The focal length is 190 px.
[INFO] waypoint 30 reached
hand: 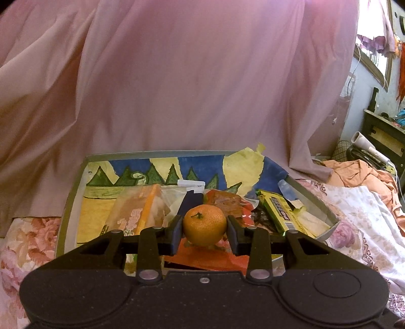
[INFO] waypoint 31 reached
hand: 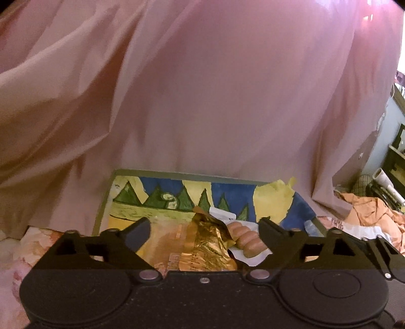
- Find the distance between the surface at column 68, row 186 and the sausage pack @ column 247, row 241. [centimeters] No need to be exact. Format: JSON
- {"result_cm": 28}
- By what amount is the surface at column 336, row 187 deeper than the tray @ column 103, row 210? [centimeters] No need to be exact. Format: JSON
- {"result_cm": 50}
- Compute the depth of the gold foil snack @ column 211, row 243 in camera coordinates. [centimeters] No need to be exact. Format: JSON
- {"result_cm": 17}
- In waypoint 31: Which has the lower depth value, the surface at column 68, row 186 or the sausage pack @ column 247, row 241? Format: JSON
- {"result": "sausage pack @ column 247, row 241"}
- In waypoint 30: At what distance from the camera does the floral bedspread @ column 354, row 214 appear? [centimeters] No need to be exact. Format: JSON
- {"result_cm": 38}
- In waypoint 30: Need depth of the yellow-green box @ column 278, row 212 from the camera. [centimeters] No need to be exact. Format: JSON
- {"result_cm": 25}
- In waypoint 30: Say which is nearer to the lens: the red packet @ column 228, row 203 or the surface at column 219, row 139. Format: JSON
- {"result": "red packet @ column 228, row 203"}
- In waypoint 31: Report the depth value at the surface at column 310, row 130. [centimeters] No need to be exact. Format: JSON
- {"result_cm": 44}
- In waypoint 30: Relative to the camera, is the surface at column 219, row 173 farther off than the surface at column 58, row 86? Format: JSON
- {"result": true}
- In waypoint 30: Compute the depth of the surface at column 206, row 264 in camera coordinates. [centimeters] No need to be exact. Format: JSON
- {"result_cm": 15}
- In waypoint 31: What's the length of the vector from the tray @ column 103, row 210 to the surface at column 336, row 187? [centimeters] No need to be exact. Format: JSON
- {"result_cm": 89}
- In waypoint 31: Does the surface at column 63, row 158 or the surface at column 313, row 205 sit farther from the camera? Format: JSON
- {"result": "surface at column 313, row 205"}
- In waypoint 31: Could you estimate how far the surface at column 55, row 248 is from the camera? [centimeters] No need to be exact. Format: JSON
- {"result_cm": 7}
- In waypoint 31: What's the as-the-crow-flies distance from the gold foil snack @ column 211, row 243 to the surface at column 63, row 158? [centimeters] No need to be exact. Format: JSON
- {"result_cm": 23}
